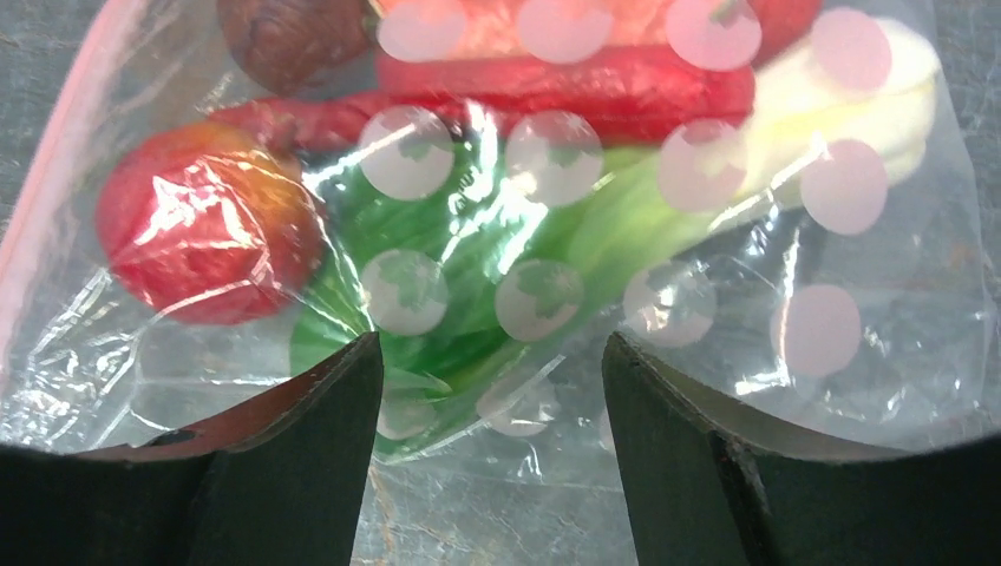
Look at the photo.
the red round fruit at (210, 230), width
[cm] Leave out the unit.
6.8
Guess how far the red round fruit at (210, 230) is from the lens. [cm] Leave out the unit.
16.2
